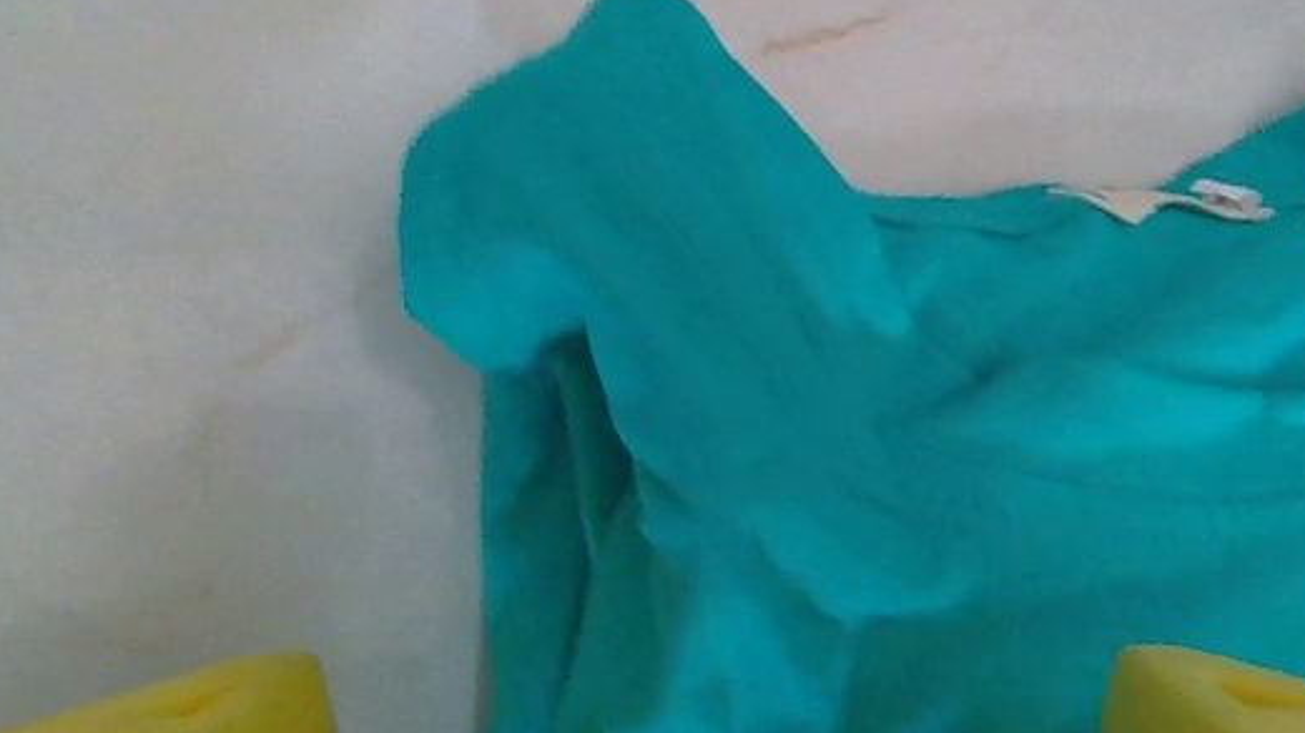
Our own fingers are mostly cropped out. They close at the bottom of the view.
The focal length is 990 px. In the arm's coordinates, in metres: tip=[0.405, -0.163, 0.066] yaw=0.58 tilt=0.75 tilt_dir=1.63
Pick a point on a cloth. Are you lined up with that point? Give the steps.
Cloth: at (854, 470)
Going straight down, the gripper lands at: (571, 645)
Error right in the image ~ 0.020 m
Error up in the image ~ 0.022 m
Image right, in the arm's axes = (cos(yaw), sin(yaw)) = (cos(0.58), sin(0.58)) = (0.836, 0.548)
Image up, in the arm's axes = (-sin(yaw), cos(yaw)) = (-0.548, 0.836)
Move = error right * image right + error up * image up = 0.020 * (0.836, 0.548) + 0.022 * (-0.548, 0.836) = (0.005, 0.029) m
New position = tip + move = (0.405, -0.163) + (0.005, 0.029) = (0.410, -0.134) m
Length of the move = sqrt(0.005**2 + 0.029**2) = 0.029 m
Lined up (within 0.02 m)? 0.029 >= 0.02, so no
